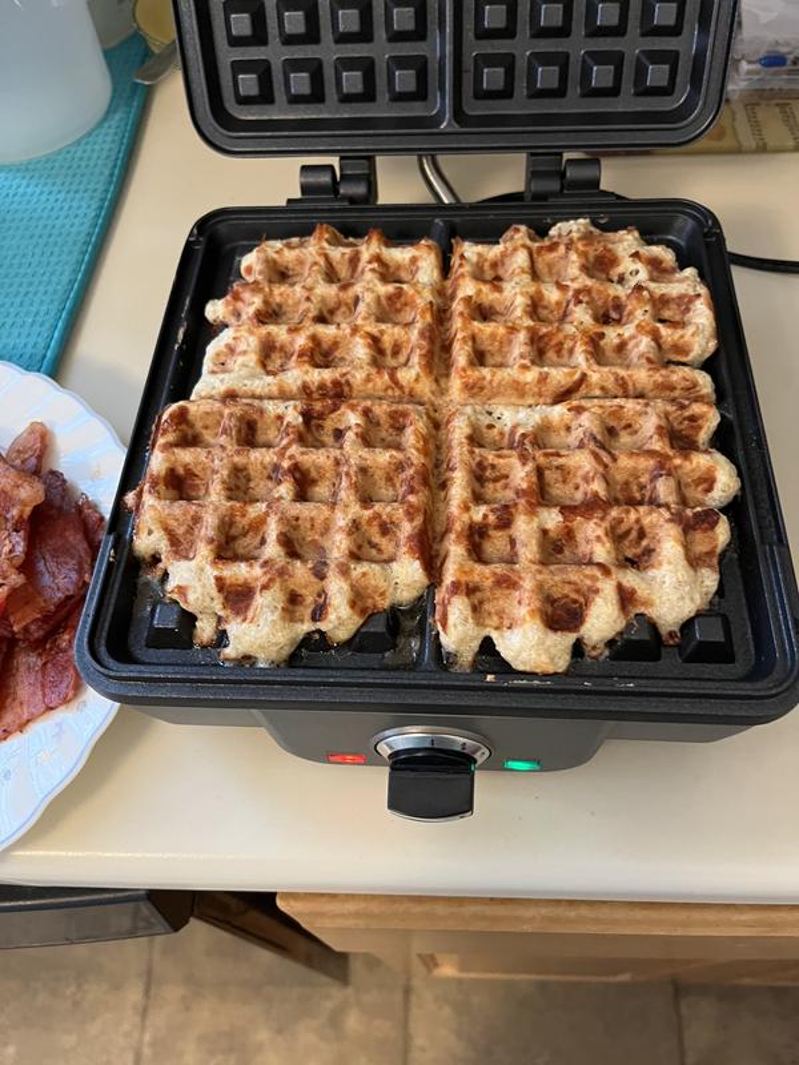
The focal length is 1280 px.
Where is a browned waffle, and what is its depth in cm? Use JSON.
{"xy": [512, 470], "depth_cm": 48.6}
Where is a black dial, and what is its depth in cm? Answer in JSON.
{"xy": [430, 783], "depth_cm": 45.4}
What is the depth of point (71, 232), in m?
0.693
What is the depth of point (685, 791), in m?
0.499
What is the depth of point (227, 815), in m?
0.502
